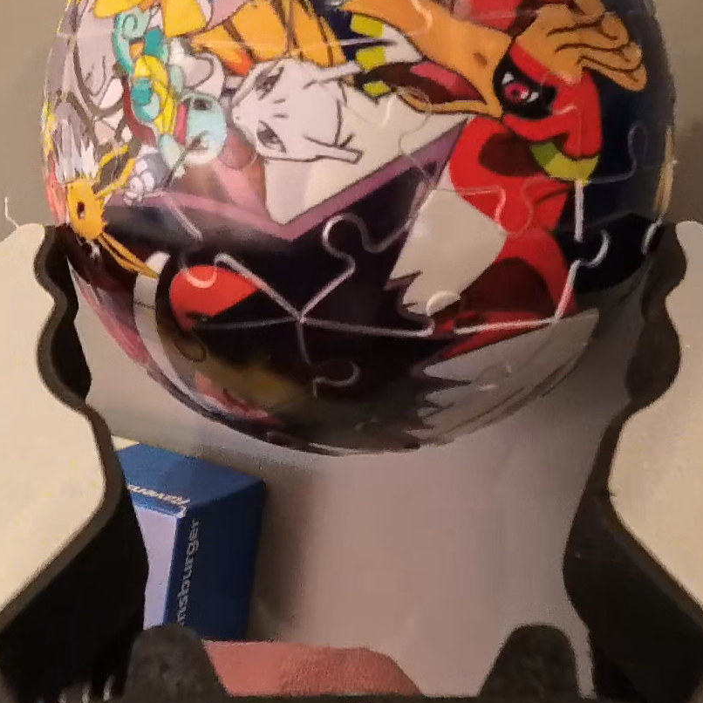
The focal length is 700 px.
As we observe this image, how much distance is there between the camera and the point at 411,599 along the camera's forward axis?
0.731 feet

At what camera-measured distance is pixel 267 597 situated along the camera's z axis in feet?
0.790

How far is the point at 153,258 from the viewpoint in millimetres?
106

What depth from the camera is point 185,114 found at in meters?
0.096

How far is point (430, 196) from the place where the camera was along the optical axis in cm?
9.5

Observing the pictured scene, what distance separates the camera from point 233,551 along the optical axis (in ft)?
0.741

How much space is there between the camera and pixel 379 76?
9.1cm
